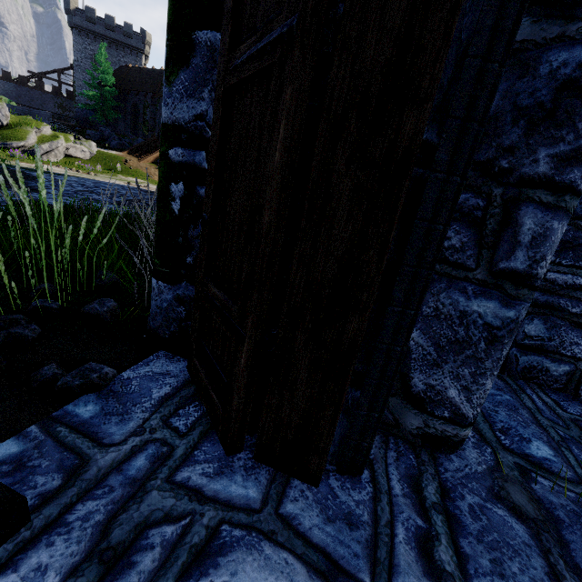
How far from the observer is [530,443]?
82.5 inches

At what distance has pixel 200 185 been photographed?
1.88 m

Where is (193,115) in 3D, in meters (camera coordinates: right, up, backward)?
(-0.60, 1.08, -1.79)

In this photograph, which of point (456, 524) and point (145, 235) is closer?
point (456, 524)

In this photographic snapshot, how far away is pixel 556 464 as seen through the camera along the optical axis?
1939 millimetres

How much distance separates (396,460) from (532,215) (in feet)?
4.89

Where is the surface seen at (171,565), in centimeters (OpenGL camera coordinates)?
(-43, -98, -104)

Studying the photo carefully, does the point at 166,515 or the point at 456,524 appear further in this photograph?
the point at 456,524

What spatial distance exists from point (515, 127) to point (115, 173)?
1107 inches

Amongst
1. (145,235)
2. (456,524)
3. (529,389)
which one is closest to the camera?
(456,524)

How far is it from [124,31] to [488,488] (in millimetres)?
68726

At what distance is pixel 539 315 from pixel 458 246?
7.01 ft

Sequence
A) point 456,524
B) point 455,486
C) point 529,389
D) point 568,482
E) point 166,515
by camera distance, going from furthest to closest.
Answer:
point 529,389
point 568,482
point 455,486
point 456,524
point 166,515

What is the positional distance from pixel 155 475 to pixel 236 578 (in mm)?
556

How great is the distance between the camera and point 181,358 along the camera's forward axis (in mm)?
2242

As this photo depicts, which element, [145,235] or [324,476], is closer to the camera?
[324,476]

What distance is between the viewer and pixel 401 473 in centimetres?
162

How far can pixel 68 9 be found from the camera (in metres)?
43.8

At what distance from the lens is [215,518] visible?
3.99ft

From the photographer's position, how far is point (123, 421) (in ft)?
5.21

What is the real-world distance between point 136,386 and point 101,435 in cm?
41

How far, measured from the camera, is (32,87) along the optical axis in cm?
4712

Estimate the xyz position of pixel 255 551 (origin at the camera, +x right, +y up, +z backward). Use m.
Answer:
(-0.14, -1.01, -1.13)
